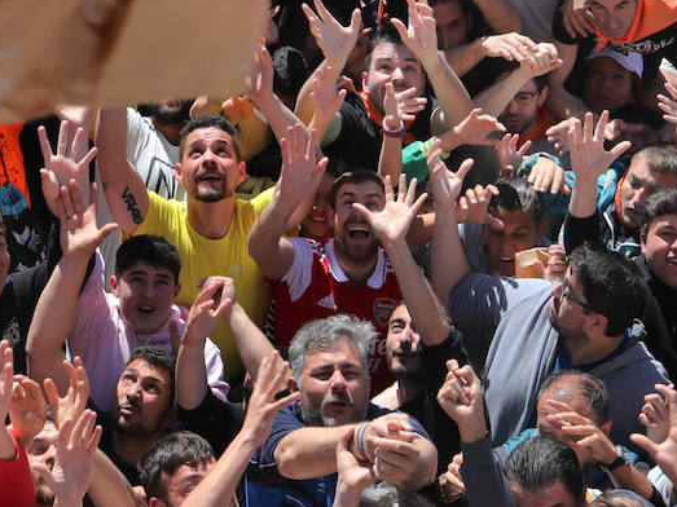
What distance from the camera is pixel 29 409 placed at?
4.44 metres

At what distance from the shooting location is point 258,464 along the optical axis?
4823 mm

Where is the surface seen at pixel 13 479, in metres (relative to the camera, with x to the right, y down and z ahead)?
(-0.80, 0.55, 4.28)

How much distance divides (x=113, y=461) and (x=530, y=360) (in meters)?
1.26

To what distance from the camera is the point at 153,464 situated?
456 centimetres

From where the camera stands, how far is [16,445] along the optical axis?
14.1ft

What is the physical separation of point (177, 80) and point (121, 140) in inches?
164

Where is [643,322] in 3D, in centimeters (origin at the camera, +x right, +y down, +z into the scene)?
(93, 21, 530)

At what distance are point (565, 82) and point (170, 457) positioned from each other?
99.7 inches

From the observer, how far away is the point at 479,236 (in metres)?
5.69

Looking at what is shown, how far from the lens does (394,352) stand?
5115mm

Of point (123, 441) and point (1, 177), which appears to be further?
point (1, 177)

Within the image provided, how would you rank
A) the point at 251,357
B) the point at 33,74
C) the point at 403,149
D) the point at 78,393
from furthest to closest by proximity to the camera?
the point at 403,149 → the point at 251,357 → the point at 78,393 → the point at 33,74

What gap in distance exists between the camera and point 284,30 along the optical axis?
6.77 metres

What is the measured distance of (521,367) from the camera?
5.16m

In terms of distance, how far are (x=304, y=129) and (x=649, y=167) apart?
1156 millimetres

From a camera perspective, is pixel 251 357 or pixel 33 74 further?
pixel 251 357

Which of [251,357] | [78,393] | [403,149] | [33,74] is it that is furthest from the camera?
[403,149]

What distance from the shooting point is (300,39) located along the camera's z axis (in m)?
6.75

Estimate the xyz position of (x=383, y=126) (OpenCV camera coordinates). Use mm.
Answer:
(152, -428, 5792)

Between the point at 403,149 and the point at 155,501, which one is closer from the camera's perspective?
the point at 155,501

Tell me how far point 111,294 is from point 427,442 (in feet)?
4.16

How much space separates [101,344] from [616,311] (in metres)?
1.51
